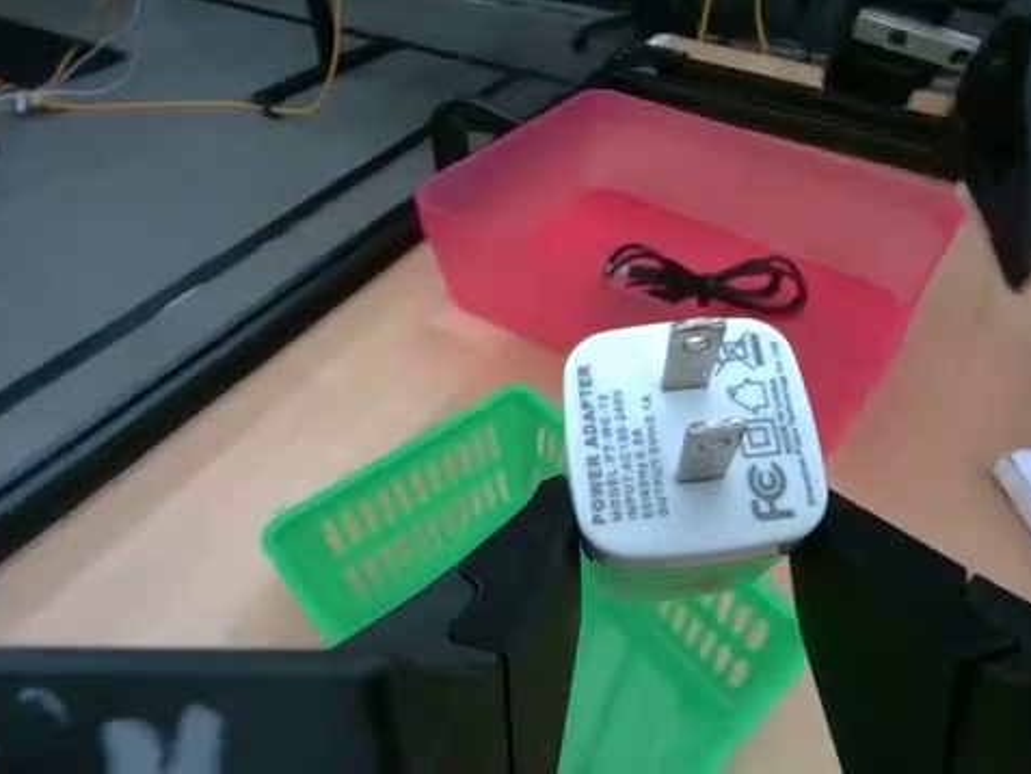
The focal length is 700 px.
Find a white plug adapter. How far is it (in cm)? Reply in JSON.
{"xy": [694, 448], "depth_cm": 7.9}
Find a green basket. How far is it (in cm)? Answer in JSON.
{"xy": [690, 662], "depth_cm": 25.6}
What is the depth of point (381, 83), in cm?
260.6
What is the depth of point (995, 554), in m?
0.301
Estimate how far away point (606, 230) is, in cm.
47.0
